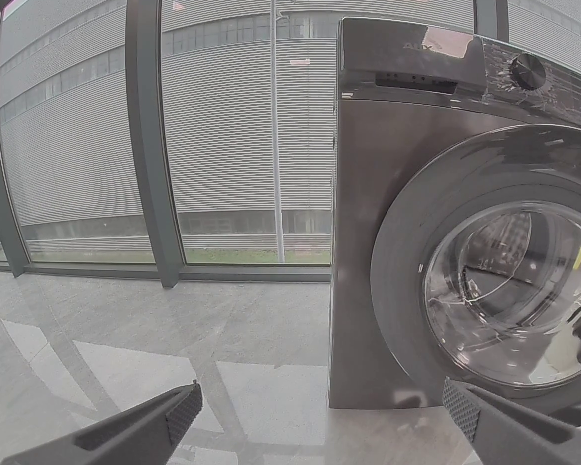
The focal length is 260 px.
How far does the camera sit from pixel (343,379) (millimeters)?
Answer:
535 millimeters
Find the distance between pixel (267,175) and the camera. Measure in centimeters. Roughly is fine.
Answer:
116 centimeters
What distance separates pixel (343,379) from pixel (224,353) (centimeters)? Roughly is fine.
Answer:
47 centimeters
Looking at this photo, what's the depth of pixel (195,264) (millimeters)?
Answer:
1365 millimeters
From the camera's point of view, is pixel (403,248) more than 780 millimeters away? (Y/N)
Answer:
N
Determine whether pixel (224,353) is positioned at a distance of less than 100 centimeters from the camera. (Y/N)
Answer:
Y
